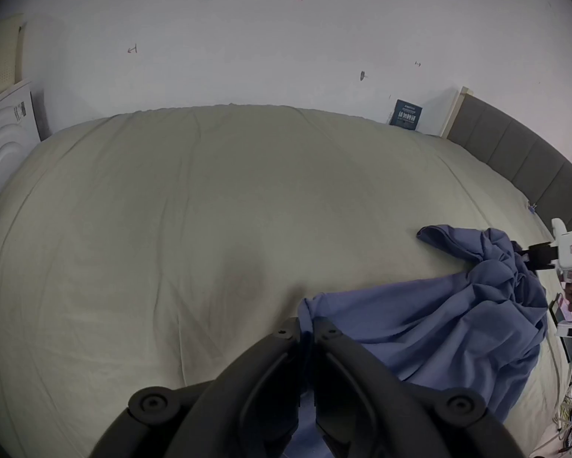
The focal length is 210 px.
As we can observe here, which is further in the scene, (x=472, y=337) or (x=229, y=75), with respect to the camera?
(x=229, y=75)

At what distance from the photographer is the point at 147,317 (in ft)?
0.551

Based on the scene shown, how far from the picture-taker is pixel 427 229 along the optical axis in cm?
27.0

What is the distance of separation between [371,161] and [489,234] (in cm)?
30.4

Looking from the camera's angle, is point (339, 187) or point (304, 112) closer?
point (339, 187)

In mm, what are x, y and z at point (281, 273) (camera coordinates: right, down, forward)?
(-5, 48, 222)

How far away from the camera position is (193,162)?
0.357 metres

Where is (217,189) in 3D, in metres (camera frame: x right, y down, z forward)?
(-0.105, -0.060, 0.308)

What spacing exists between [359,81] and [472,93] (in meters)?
0.691

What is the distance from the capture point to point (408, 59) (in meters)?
0.651

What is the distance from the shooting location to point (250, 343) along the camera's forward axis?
0.169 metres

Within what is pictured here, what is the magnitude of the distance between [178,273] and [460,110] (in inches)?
52.66

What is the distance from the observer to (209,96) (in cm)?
71.5

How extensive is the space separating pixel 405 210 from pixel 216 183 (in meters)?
0.324

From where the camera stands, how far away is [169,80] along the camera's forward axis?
629 millimetres

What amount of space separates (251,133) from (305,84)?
47.9 cm

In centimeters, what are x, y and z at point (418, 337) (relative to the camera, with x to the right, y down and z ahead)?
(12.2, 10.4, 15.4)

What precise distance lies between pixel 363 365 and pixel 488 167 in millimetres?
1073

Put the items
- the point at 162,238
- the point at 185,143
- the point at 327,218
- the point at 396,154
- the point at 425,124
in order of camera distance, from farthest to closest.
the point at 425,124 → the point at 396,154 → the point at 185,143 → the point at 327,218 → the point at 162,238

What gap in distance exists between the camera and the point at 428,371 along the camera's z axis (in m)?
0.131

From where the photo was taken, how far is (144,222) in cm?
24.7

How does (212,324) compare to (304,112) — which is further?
(304,112)

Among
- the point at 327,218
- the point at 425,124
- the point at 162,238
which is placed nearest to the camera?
the point at 162,238
